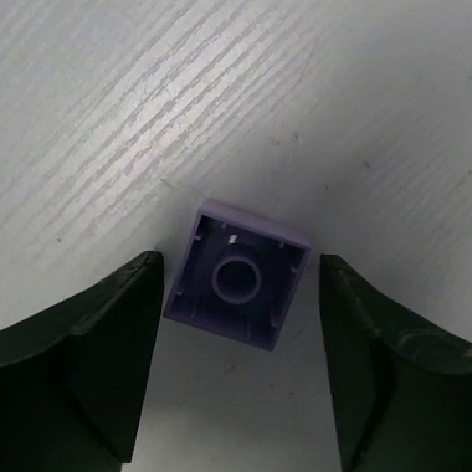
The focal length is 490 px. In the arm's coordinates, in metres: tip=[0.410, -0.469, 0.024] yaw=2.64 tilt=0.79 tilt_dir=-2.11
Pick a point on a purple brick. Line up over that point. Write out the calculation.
Purple brick: pixel (242, 266)
Where the gripper would land: (238, 264)
Gap right in the image ~ 0.001 m
Gap up in the image ~ 0.004 m
Image right, in the arm's axes = (cos(yaw), sin(yaw)) = (cos(2.64), sin(2.64)) = (-0.877, 0.481)
Image up, in the arm's axes = (-sin(yaw), cos(yaw)) = (-0.481, -0.877)
Move = gap right * image right + gap up * image up = 0.001 * (-0.877, 0.481) + 0.004 * (-0.481, -0.877) = (-0.003, -0.003) m
Goal = tip + move = (0.410, -0.469) + (-0.003, -0.003) = (0.407, -0.472) m
Length of the move = sqrt((-0.003)**2 + (-0.003)**2) = 0.004 m
Lined up to begin with (within 0.02 m)? 0.004 < 0.02, so yes
